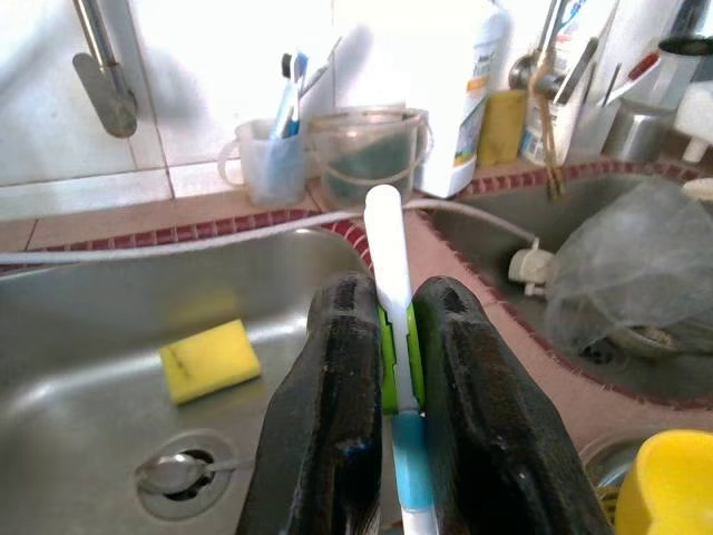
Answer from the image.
Question: I'd like the distance from the camera to pixel x=171, y=493. Give it in centimetres.
Answer: 40 cm

Question: depth of the smooth white plastic toothbrush located at x=386, y=268
Give it in centimetres. Answer "unknown" if you can't see it.
Answer: 9 cm

